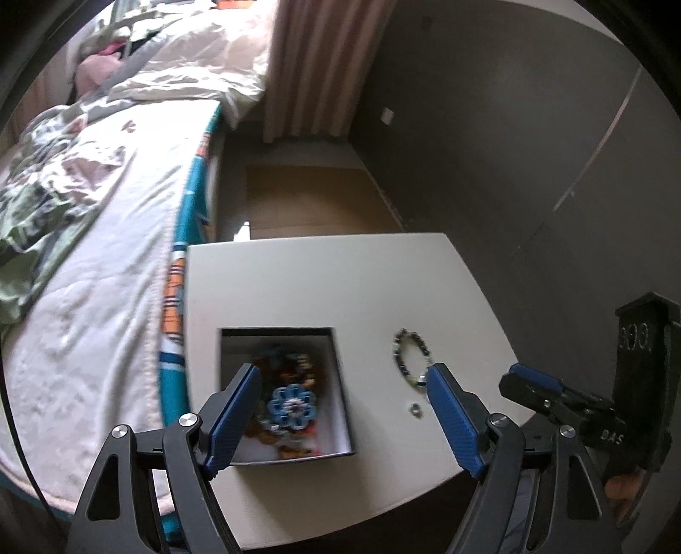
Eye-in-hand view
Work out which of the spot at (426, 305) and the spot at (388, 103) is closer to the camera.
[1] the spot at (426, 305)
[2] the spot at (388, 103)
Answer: [1] the spot at (426, 305)
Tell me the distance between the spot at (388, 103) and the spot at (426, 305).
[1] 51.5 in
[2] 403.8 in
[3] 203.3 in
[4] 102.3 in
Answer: [1] 51.5 in
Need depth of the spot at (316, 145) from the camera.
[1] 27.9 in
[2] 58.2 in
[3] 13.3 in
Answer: [2] 58.2 in
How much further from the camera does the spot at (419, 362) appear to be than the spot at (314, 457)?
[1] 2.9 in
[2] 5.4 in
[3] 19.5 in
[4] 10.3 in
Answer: [2] 5.4 in
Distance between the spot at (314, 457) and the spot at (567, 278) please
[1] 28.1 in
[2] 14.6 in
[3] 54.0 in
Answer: [1] 28.1 in
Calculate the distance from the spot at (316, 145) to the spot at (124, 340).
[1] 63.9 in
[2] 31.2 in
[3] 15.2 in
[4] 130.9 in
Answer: [1] 63.9 in
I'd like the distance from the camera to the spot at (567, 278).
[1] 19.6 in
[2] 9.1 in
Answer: [1] 19.6 in
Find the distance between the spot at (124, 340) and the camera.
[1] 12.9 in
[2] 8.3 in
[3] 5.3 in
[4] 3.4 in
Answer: [2] 8.3 in
